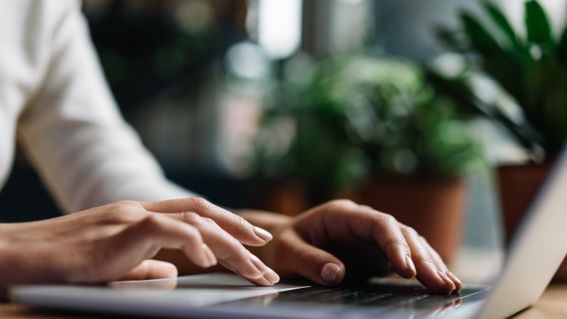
From where the picture was taken, the potted plant at pixel [371, 141] is about 1117 mm away.
The scene depth at the terracotta pot at pixel [422, 208] is 1032 mm.
The actual distance between the potted plant at pixel [371, 141] and the laptop keyboard at pixel [372, 295] is close to 629 mm.
